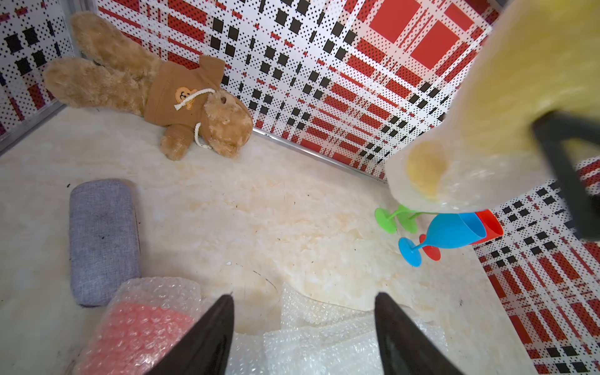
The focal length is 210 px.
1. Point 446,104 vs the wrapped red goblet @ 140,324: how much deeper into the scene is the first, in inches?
14.3 inches
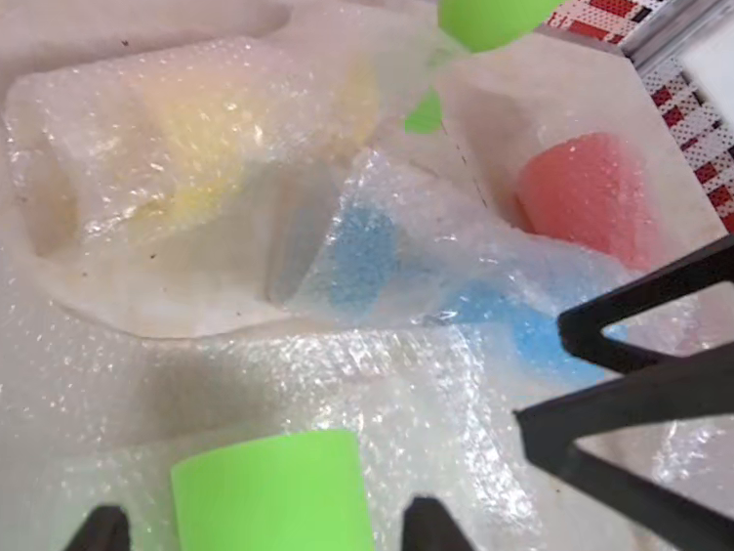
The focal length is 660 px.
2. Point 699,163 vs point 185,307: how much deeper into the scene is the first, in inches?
19.3 inches
